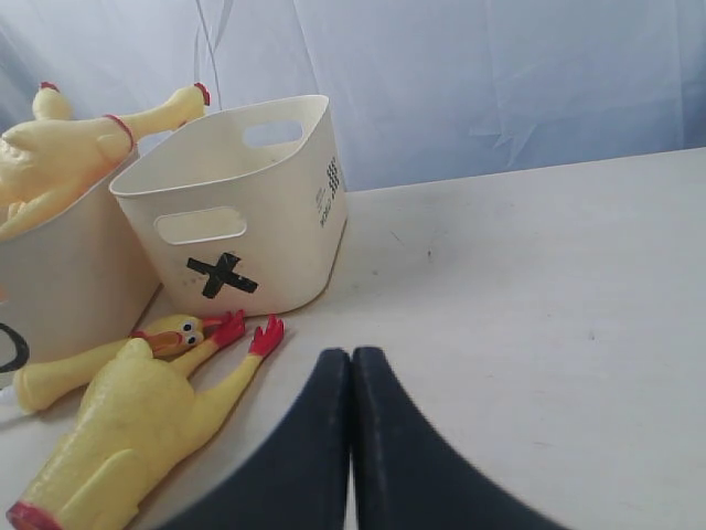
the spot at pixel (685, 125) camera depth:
713 mm
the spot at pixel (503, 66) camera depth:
719 mm
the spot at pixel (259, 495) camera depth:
66 mm
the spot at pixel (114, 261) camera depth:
499 mm
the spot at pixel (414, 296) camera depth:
481 mm
